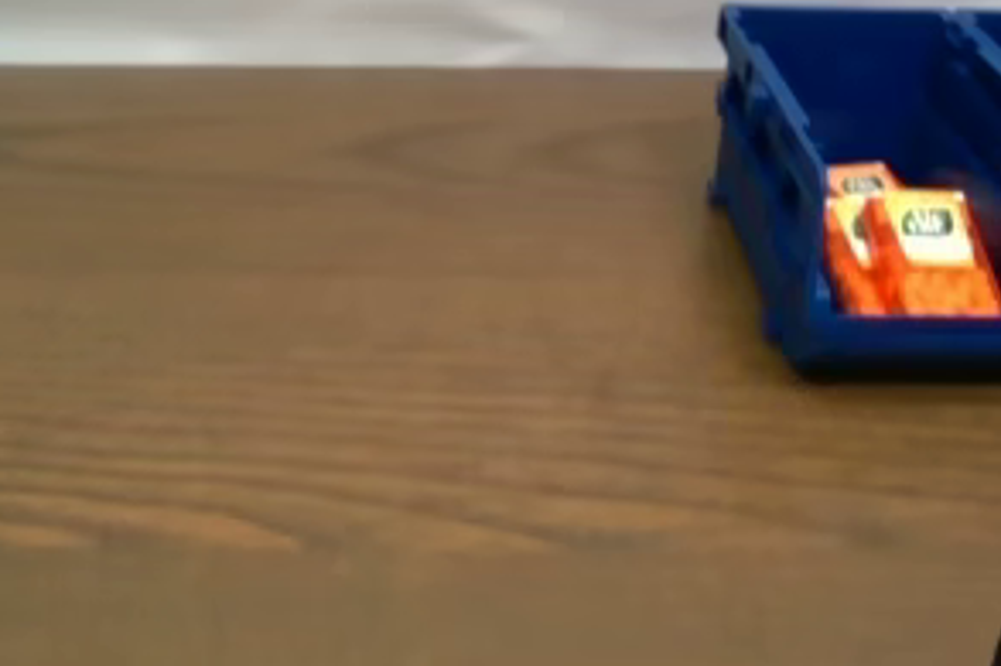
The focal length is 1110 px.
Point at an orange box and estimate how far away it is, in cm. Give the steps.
Pixel: (927, 254)
Endpoints: (871, 265), (982, 248)
Span in pixels = √((982 − 871)² + (265 − 248)²) = 112 px
True span ≈ 3.7 cm
Depth = focal length × true span / span in pixels = 1110 × 3.7 / 112 = 36.7 cm
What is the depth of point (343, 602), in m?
0.305
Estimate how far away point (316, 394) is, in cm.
37.9
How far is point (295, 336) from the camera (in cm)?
40.6
